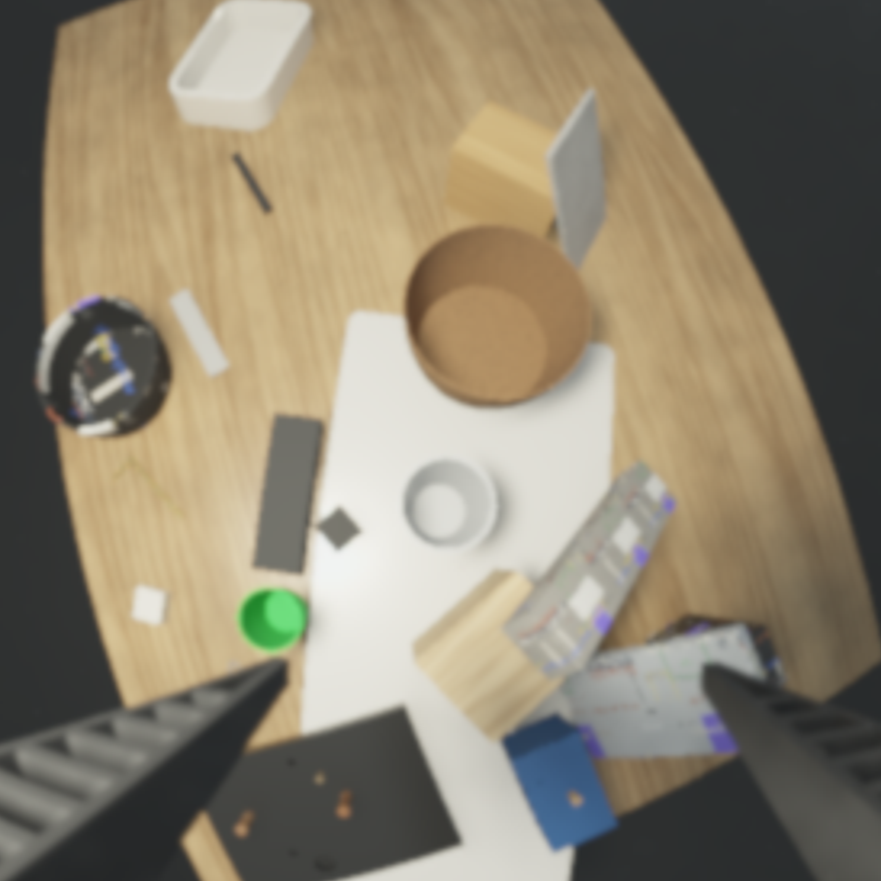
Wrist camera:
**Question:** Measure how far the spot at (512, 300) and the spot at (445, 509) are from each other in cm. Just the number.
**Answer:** 19.3

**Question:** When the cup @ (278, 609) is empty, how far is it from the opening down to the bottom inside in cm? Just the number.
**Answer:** 6.8

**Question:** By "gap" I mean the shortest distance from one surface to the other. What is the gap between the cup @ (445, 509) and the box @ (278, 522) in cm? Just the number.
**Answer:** 7.4

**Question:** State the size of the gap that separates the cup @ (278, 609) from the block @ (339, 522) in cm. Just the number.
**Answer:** 4.3

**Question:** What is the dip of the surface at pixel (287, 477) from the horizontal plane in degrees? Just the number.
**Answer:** 0

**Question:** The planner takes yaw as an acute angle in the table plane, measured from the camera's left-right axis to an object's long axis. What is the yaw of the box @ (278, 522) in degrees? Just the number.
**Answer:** 84

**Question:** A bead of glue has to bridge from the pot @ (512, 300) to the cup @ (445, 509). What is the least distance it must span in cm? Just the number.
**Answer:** 4.2

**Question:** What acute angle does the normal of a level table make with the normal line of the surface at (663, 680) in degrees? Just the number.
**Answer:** 58

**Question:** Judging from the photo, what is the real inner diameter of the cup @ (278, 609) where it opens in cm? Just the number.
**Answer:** 4.3

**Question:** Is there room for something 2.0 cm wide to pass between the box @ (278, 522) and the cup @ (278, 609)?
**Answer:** No.

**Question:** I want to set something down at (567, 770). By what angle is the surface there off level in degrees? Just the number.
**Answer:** 0

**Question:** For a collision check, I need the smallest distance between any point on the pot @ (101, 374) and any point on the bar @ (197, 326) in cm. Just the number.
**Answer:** 2.2

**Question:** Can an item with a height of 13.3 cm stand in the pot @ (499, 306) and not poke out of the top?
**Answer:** No.

